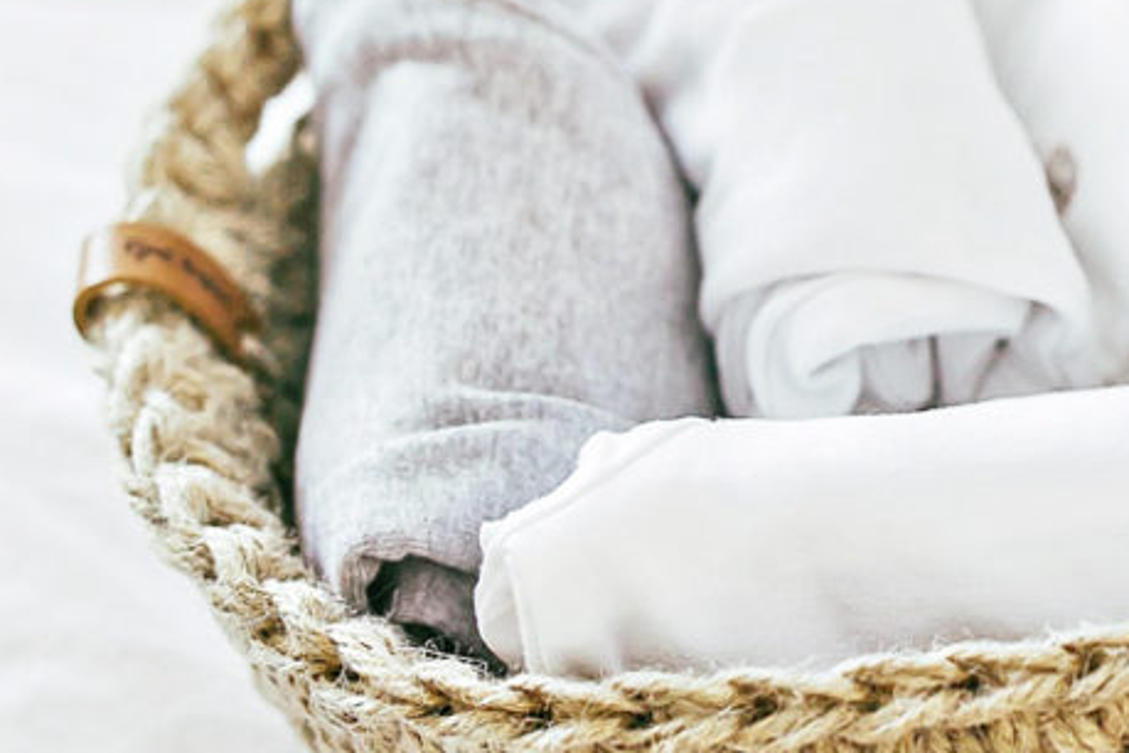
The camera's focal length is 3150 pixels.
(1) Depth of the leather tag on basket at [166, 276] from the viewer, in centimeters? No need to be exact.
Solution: 52 cm
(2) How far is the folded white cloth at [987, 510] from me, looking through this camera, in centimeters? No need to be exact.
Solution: 46 cm
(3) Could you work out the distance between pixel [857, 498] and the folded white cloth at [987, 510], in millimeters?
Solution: 19 mm
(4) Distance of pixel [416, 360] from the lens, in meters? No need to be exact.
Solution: 0.50 m
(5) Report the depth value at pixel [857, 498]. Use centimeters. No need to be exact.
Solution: 46 cm
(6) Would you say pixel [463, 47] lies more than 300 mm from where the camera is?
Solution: yes
